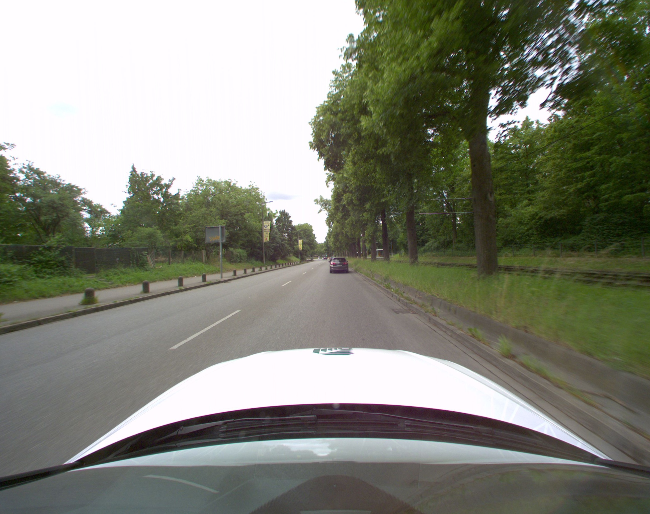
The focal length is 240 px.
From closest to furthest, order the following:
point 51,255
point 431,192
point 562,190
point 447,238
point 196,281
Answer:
point 431,192, point 51,255, point 196,281, point 562,190, point 447,238

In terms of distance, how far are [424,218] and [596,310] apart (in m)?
55.2

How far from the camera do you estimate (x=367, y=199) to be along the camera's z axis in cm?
1443

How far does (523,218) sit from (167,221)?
35767mm

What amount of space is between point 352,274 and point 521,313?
17.0 m

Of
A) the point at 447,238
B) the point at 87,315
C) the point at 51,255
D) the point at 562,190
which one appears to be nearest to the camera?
the point at 87,315

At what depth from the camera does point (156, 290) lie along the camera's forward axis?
38.9 feet

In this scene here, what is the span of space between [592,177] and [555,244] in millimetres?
5509

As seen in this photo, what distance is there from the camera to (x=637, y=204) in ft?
57.8

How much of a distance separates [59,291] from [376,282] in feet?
47.0

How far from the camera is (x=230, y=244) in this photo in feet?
122

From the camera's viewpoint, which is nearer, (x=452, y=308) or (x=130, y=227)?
(x=452, y=308)

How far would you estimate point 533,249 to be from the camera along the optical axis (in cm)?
2249

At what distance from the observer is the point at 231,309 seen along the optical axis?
720 cm

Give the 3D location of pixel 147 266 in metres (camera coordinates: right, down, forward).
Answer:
(-12.88, 0.76, 17.18)

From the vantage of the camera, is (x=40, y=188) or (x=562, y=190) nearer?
(x=40, y=188)

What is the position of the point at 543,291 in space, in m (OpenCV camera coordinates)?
(4.39, 0.72, 5.00)

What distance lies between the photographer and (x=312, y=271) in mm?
25069

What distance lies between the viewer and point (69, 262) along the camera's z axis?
1241 cm

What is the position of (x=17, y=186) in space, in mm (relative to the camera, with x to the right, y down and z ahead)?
(-19797, -4322, 15416)

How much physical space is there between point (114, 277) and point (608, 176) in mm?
31479

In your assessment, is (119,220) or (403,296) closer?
(403,296)

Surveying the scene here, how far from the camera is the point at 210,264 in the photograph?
26139 mm
